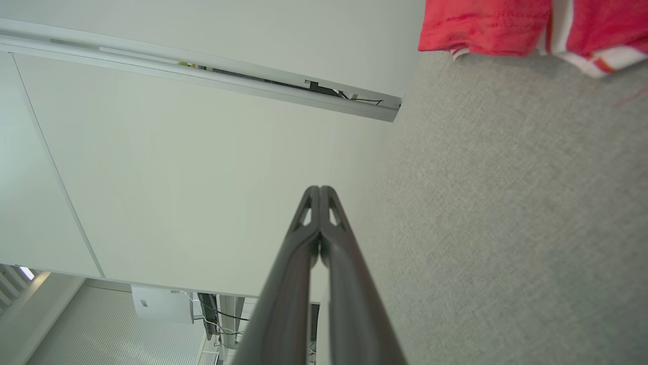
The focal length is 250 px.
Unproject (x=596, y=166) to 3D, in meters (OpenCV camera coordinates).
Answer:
(0.127, -0.005, 0.109)

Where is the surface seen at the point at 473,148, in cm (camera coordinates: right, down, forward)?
(11.6, -2.3, 18.9)

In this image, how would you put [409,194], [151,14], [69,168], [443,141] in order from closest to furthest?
[443,141] < [409,194] < [151,14] < [69,168]

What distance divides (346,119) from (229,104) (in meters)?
0.323

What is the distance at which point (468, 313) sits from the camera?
16.7 cm

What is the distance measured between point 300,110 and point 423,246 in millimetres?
540

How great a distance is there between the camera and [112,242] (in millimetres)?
1001

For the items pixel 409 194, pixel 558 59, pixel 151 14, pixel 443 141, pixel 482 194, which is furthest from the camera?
pixel 151 14

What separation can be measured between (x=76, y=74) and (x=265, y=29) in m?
0.531

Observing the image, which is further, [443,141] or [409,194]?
[409,194]

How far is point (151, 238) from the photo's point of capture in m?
0.981

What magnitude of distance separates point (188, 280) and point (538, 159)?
1341mm

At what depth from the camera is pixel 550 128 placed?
0.132 meters

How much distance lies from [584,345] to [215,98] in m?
0.754

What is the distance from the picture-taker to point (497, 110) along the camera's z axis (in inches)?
6.76

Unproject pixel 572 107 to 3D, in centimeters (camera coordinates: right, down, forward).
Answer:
(13.0, -3.6, 12.2)

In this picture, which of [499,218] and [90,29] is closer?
[499,218]

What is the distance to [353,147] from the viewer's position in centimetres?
74.2

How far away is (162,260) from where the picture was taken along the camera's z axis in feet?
3.481

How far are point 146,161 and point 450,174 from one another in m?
0.882

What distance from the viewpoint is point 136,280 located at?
1.103 m

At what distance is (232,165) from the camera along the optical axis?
0.784 meters

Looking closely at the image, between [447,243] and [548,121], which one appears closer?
[548,121]
